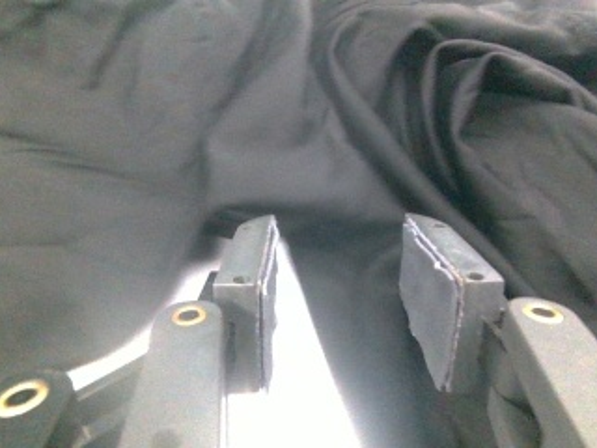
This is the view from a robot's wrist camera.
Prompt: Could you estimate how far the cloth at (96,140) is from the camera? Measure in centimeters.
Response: 14.7 cm.

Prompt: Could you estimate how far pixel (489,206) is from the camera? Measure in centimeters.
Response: 11.6 cm.

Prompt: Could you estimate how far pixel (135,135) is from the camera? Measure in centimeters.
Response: 15.0 cm.

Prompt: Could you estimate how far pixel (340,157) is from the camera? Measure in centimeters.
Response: 12.9 cm.

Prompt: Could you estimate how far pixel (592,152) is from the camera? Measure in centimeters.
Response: 12.0 cm.

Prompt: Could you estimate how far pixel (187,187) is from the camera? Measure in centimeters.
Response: 13.7 cm.

